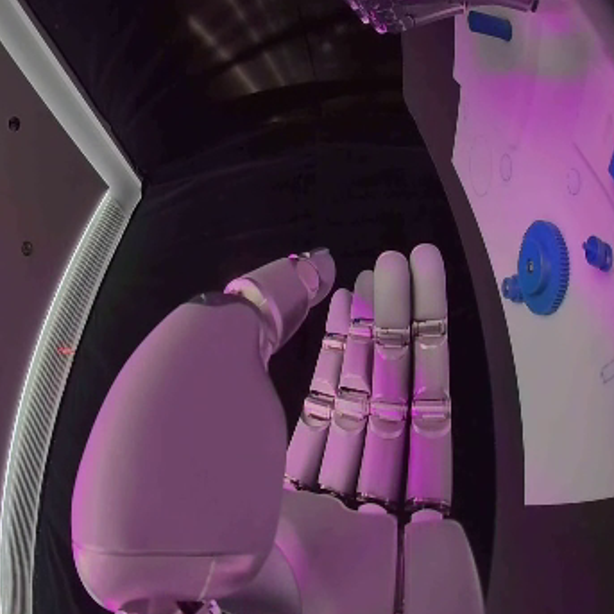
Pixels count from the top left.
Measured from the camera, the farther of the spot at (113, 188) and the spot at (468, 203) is the spot at (113, 188).
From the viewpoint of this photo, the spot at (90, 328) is 0.98 m away.
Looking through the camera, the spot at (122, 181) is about 1.33 m away.
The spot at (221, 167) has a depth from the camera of 1.25 m.
